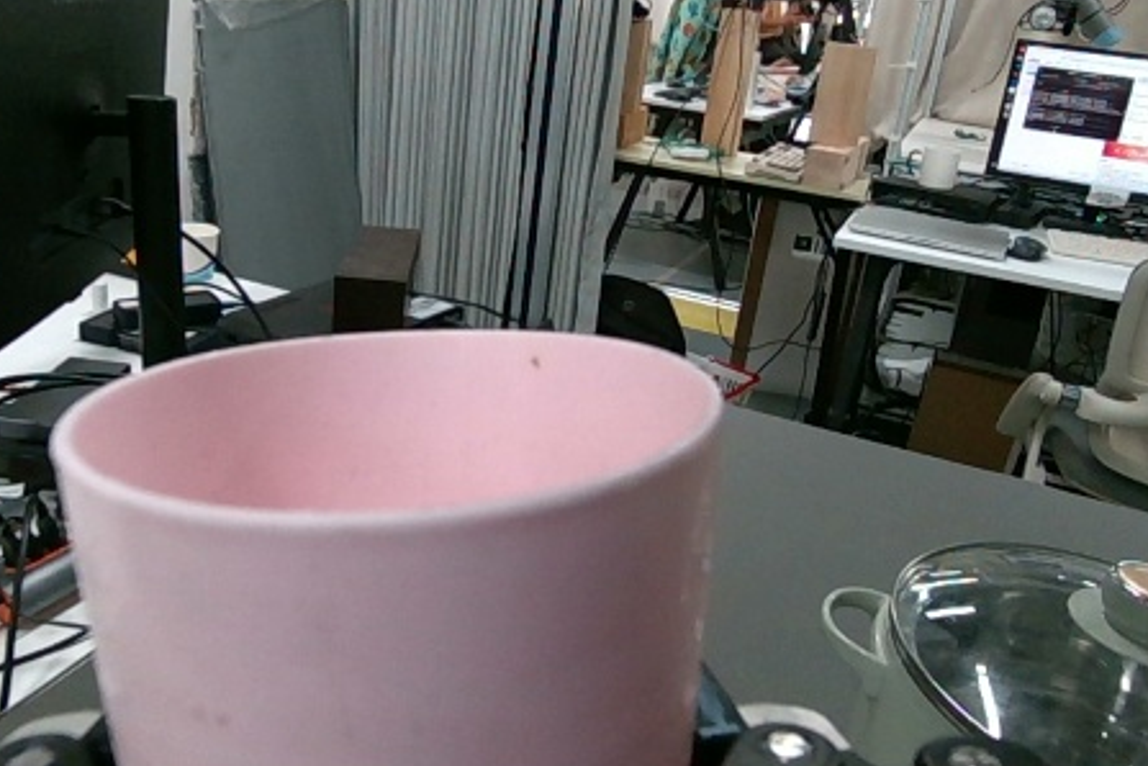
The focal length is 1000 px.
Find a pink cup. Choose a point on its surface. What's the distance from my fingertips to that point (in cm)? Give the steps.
Where the fingertips would meet: at (441, 688), depth ≈ 16.4 cm
Pink cup: at (396, 569), depth ≈ 8.0 cm
Ahead = object depth - fingertip depth = 8.0 - 16.4 = -8.4 cm
Right of the fingertips ≈ 0.2 cm
Down from the fingertips ≈ -4.2 cm
Straight-line distance = sqrt(ahead^2 + right^2 + down^2) = sqrt((-8.4)^2 + 0.2^2 + (-4.2)^2) = 9.4 cm
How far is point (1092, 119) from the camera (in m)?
2.246
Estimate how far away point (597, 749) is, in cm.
9.2
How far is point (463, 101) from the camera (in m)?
2.445
